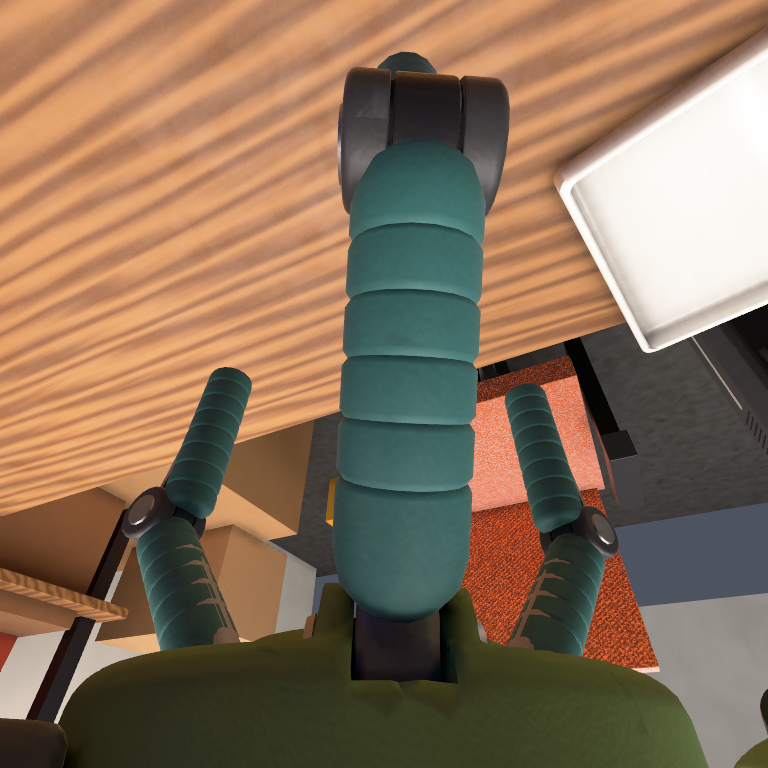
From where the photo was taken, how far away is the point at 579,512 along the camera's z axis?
0.385 feet

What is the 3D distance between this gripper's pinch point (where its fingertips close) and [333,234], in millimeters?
273

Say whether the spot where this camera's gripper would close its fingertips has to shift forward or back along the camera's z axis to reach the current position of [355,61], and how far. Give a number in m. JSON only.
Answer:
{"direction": "forward", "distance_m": 0.156}

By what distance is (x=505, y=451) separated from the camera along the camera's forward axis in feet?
3.622

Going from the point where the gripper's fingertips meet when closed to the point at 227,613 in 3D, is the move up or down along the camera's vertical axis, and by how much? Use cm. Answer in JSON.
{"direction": "down", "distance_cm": 6.7}

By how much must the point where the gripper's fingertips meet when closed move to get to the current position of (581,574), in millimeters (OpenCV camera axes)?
(46, 64, -26)

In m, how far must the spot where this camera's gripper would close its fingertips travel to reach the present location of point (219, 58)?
0.270

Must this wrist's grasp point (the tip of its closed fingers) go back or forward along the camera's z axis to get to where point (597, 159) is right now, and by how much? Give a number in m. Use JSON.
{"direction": "forward", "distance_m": 0.175}

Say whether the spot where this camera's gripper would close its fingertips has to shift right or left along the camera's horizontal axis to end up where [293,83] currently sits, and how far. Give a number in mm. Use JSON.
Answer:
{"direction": "left", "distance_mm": 61}

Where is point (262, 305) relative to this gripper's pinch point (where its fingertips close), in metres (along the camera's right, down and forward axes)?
(-0.121, -0.059, 0.304)

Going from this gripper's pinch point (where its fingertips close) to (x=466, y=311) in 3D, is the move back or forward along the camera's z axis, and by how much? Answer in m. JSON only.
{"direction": "back", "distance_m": 0.089}

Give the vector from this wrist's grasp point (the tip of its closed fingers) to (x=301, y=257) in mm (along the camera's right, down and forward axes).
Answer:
(-74, -94, 263)

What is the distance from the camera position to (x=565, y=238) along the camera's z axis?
37.6cm

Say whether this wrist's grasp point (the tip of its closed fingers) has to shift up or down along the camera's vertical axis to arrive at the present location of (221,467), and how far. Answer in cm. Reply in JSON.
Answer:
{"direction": "down", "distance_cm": 4.3}

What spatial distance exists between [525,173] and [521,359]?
125.6 centimetres

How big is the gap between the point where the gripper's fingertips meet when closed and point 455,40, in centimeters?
25.0

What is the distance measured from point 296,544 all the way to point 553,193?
2.776 m

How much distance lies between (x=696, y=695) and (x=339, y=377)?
419.0cm

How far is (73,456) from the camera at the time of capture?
64.4 centimetres

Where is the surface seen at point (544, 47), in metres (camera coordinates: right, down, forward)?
(0.102, -0.214, 0.279)
